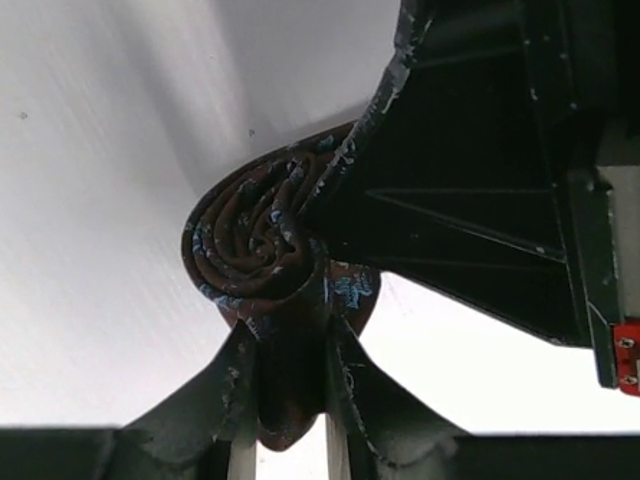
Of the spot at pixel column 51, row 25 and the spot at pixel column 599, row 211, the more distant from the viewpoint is the spot at pixel column 51, row 25.
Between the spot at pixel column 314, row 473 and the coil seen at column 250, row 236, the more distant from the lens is the spot at pixel column 314, row 473.
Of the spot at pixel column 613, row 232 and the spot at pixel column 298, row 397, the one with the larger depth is the spot at pixel column 298, row 397.
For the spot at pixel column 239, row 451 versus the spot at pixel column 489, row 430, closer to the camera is the spot at pixel column 239, row 451.
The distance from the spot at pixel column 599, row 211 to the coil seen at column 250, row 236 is 8.2 cm.
